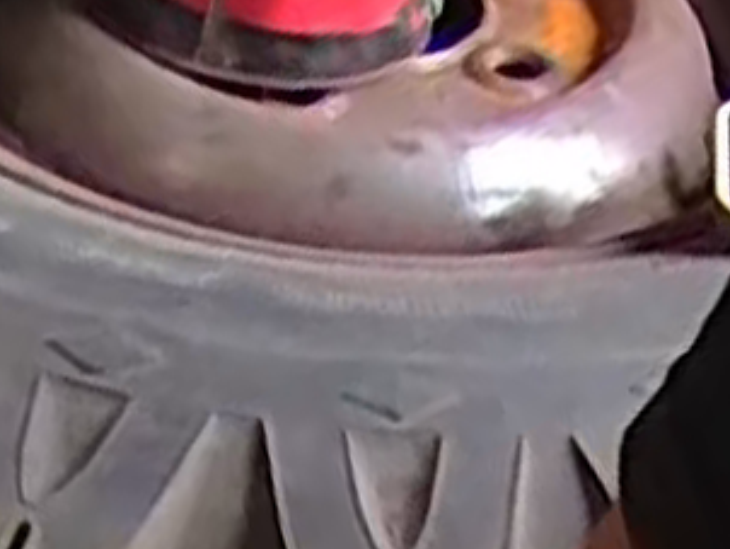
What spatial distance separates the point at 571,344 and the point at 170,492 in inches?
4.94

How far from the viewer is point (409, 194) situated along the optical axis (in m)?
0.675

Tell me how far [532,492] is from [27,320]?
14.7cm

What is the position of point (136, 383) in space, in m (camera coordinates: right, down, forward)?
(-0.062, 0.029, 0.517)

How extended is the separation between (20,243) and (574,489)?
171 millimetres

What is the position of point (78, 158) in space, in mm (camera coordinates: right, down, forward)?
(-103, -42, 679)

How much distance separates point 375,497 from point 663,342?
102 millimetres

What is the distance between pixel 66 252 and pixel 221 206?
11.3 centimetres

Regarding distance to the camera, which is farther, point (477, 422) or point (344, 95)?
point (344, 95)

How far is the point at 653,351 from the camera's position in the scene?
550 millimetres

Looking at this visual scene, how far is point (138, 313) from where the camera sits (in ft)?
1.748

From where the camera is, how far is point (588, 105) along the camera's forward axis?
2.397 feet

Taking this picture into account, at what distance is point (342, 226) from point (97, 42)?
0.374 ft

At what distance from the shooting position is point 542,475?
520 millimetres

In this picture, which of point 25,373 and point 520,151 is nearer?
point 25,373

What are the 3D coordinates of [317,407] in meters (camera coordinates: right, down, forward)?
(-0.013, 0.036, 0.520)

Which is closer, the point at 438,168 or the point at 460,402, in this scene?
the point at 460,402

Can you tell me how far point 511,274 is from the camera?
22.90 inches

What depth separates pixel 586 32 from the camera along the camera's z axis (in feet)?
2.628

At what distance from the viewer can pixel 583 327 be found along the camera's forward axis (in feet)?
1.820

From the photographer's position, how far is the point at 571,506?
1.694ft
